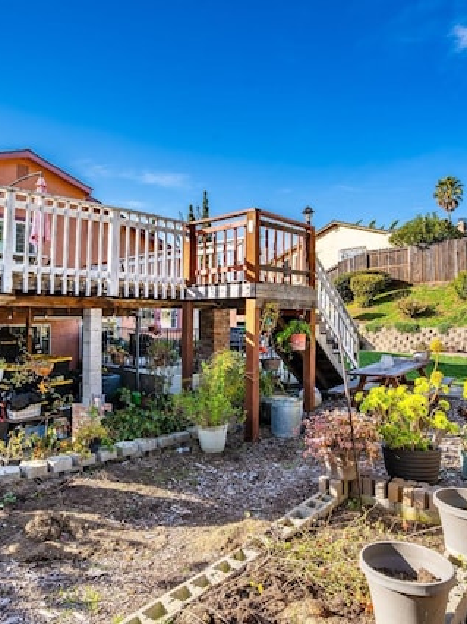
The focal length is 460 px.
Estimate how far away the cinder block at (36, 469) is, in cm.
499.2
